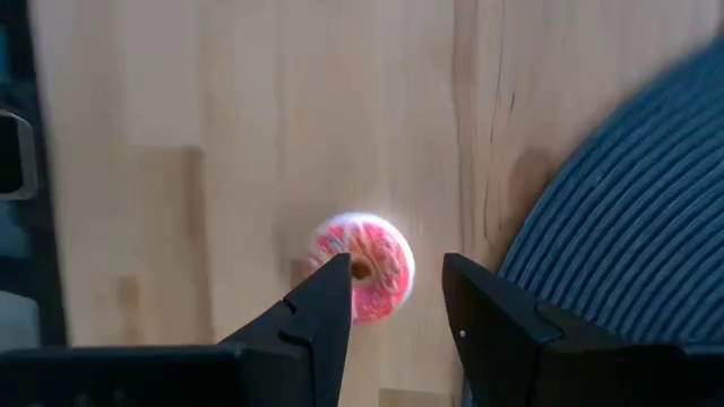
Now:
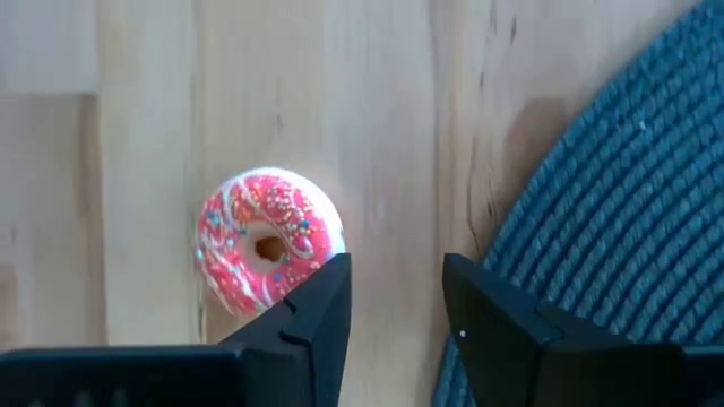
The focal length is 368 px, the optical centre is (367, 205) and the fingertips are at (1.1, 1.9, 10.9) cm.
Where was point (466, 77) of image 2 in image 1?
[480, 133]
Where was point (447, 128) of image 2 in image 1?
[467, 169]
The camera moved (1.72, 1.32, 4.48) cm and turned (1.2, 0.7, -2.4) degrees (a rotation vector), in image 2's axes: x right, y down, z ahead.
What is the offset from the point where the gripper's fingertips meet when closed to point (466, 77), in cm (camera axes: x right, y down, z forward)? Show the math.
Match in image 1: (480, 133)
Lens distortion: small
With the camera's turn undone = (480, 133) rotated by (-1.2, -0.7, 2.4) degrees = (477, 146)
Shift in y = 146 − 77 = 69 px
Pixels from centre = 146 − 205 = -59 px
Depth = (focal length × move down − pixels from centre × move ahead) / shift = (368 × 1.32 − (-59) × 4.48) / 69 = (485.76 − (-264.32)) / 69 = 750.08 / 69 = 10.9 cm
Right of the camera = (x − centre x) × depth / focal length = (466 − 367) × 10.9 / 368 = 2.9 cm
Down from the camera = (y − centre y) × depth / focal length = (77 − 205) × 10.9 / 368 = -3.8 cm
From the fingertips = (right, down, depth) − fingertips = (2.9, -3.8, 10.9) − (1.1, 1.9, 10.9) = (1.8, -5.7, 0.0) cm
Between the fingers? no
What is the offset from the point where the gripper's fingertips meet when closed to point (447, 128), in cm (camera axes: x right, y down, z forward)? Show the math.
Match in image 1: (467, 169)
Lens distortion: small
With the camera's turn undone = (467, 169) rotated by (-1.2, -0.7, 2.4) degrees = (463, 181)
Shift in y = 181 − 128 = 53 px
Pixels from centre = 181 − 205 = -24 px
Depth = (focal length × move down − pixels from centre × move ahead) / shift = (368 × 1.32 − (-24) × 4.48) / 53 = (485.76 − (-107.52)) / 53 = 593.28 / 53 = 11.2 cm
Right of the camera = (x − centre x) × depth / focal length = (447 − 367) × 11.2 / 368 = 2.4 cm
Down from the camera = (y − centre y) × depth / focal length = (128 − 205) × 11.2 / 368 = -2.3 cm
From the fingertips = (right, down, depth) − fingertips = (2.4, -2.3, 11.2) − (1.1, 1.9, 10.9) = (1.3, -4.2, 0.3) cm
Between the fingers? no
